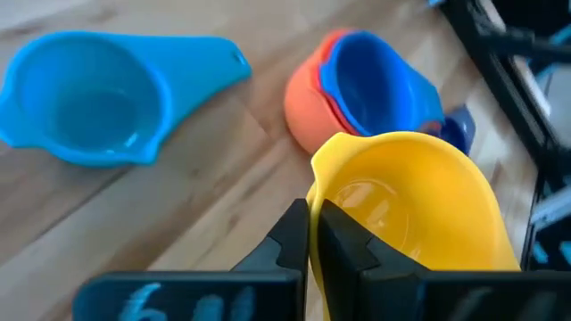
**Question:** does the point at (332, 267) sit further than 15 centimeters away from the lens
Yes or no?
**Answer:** no

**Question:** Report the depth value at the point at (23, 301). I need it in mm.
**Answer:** 122 millimeters

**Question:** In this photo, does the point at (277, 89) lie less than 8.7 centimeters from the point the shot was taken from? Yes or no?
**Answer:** no

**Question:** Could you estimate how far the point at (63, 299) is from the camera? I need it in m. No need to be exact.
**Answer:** 0.13 meters

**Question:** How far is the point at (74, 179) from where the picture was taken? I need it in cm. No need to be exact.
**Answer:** 14 centimeters

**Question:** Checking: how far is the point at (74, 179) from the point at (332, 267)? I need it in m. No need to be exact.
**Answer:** 0.13 meters

